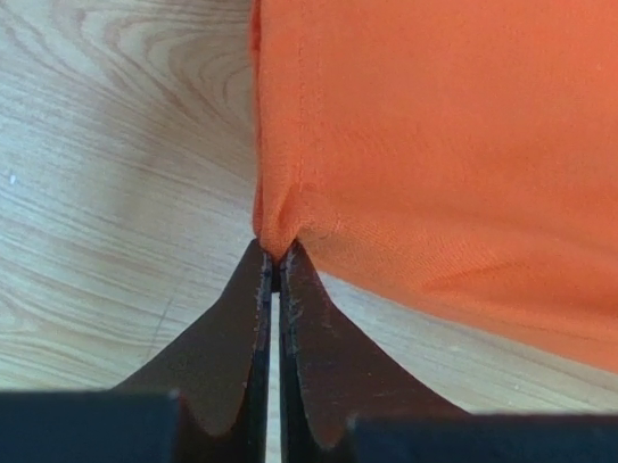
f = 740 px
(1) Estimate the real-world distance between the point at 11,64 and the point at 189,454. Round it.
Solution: Taking depth into account, the point at 11,64 and the point at 189,454 are 19 centimetres apart.
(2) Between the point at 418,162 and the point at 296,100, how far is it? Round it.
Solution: The 3D distance between the point at 296,100 and the point at 418,162 comes to 4 centimetres.
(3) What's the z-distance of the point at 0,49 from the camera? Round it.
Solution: The point at 0,49 lies at roughly 20 centimetres from the camera.
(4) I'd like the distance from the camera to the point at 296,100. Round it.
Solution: Judging by eye, the point at 296,100 is 22 centimetres from the camera.
